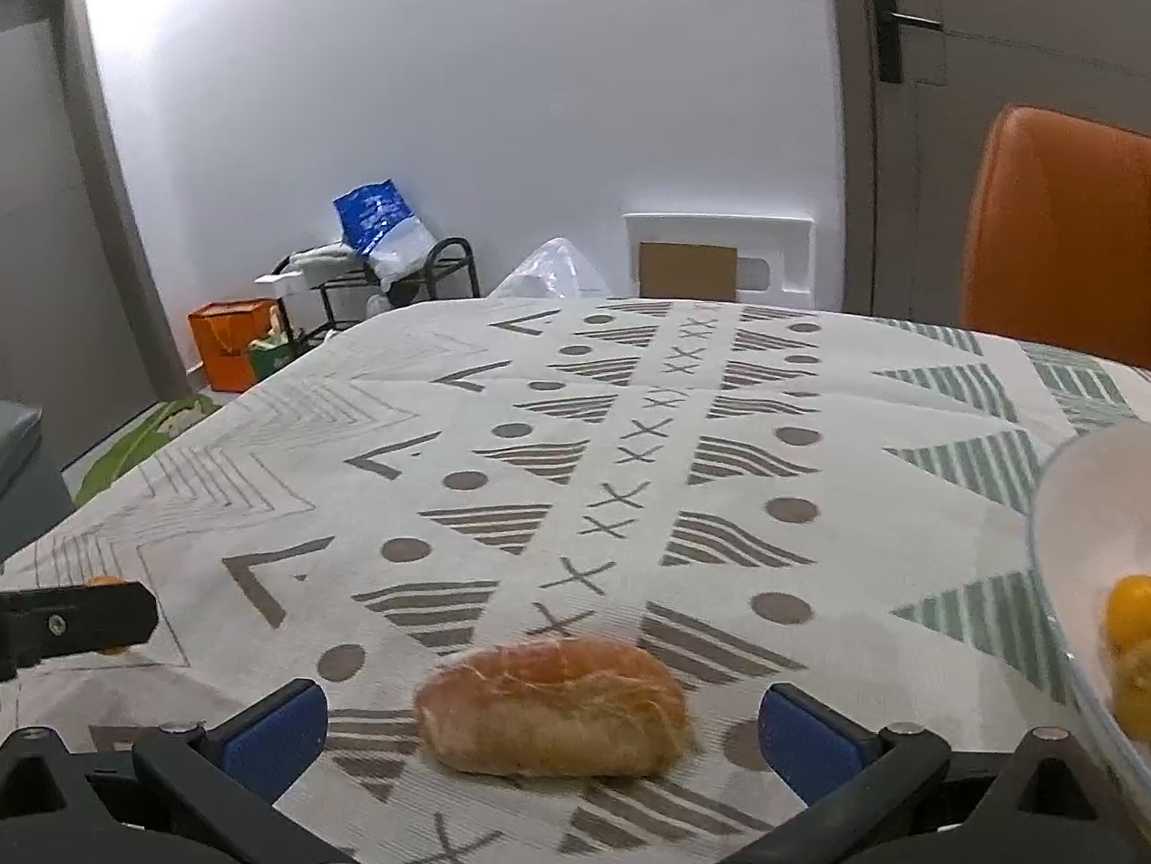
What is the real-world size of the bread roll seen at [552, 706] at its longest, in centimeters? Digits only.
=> 6.9
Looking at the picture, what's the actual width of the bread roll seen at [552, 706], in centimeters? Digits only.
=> 3.5
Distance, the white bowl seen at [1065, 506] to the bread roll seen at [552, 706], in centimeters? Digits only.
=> 16.4
